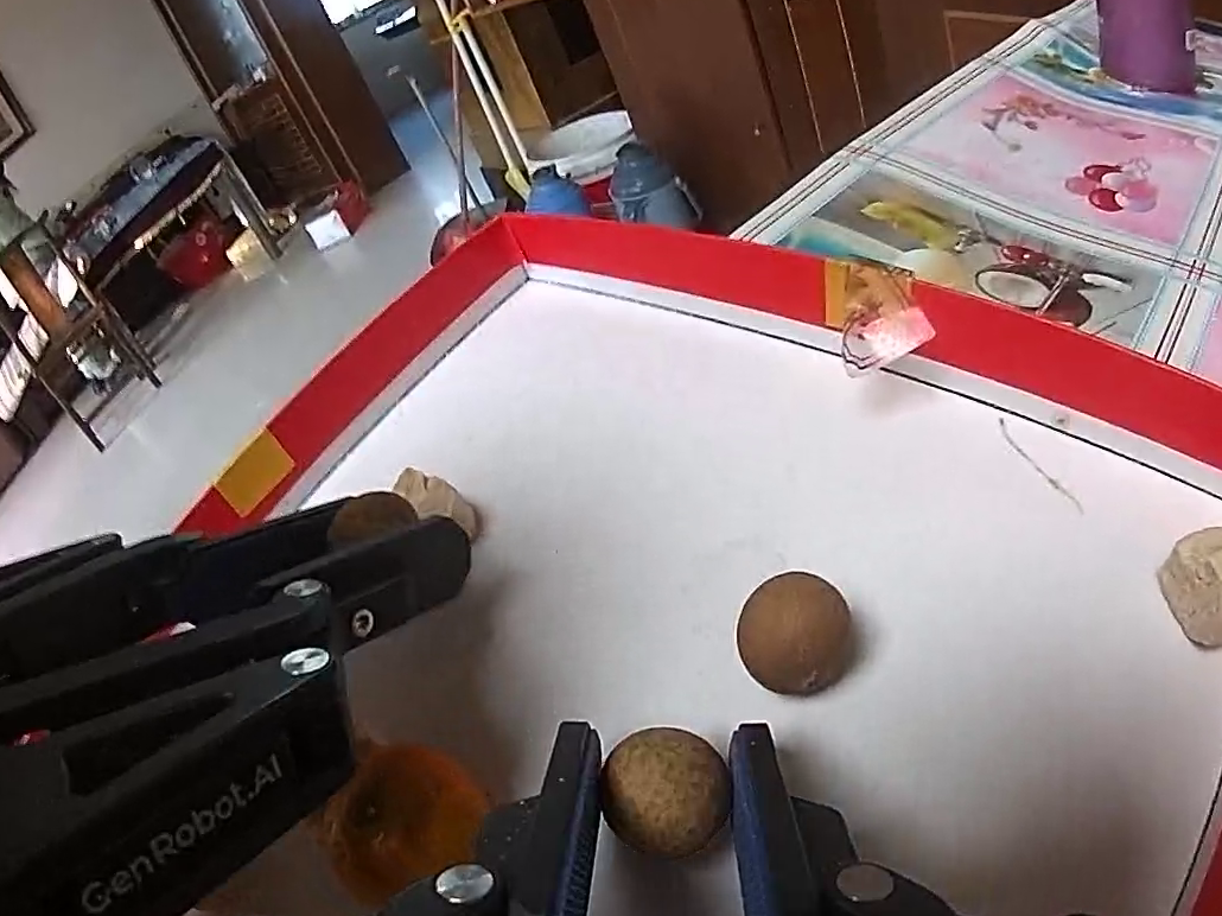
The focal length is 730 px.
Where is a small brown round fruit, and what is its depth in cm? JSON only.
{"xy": [661, 788], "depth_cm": 11.1}
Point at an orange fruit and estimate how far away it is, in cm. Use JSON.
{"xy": [411, 809], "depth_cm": 11.6}
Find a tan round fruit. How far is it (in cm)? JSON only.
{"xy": [390, 509], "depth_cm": 16.0}
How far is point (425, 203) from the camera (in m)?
2.65
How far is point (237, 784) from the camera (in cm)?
7.3
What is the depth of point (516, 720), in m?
0.15
